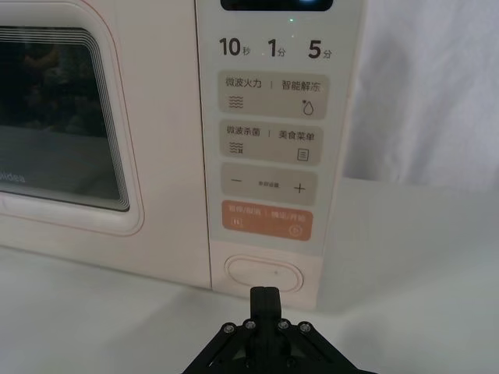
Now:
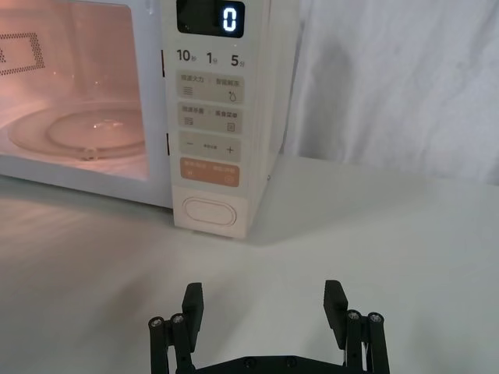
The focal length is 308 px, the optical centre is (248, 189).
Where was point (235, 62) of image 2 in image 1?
[316, 52]
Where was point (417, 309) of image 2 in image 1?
out of view
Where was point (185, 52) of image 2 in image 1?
[234, 42]
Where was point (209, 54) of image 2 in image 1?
[272, 42]
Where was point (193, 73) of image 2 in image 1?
[245, 74]
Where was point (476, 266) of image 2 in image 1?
out of view
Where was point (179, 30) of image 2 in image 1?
[224, 7]
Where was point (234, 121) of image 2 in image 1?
[308, 145]
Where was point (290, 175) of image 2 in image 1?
[346, 204]
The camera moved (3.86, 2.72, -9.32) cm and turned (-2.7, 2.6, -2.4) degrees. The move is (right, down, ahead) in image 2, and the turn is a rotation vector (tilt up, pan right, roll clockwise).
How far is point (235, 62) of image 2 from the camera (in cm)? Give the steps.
In image 1: (316, 52)
Lens distortion: small
With the camera's turn undone = (316, 52) rotated by (2.7, -2.6, 2.4) degrees = (309, 38)
Shift in x = 309 − 235 = 74 px
Pixels from centre = 309 − 248 = 61 px
Depth = (focal length × move right − pixels from centre × move ahead) ÷ shift = (308 × 3.86 − 61 × (-9.32)) ÷ 74 = (1188.88 − (-568.52)) ÷ 74 = 1757.4 ÷ 74 = 23.7 cm
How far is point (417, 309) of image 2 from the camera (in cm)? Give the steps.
In image 1: out of view, so can't triangulate
Depth by eye ≈ 28.1 cm
